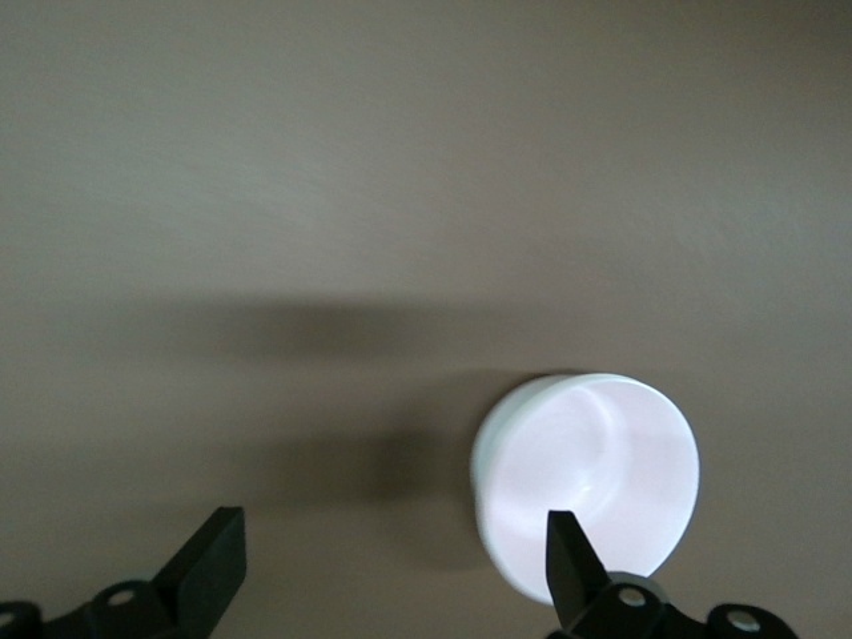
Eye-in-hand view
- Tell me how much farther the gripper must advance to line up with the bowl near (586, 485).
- roughly 14.2 cm
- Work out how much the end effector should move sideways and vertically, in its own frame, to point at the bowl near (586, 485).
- right 10.4 cm, then down 4.7 cm
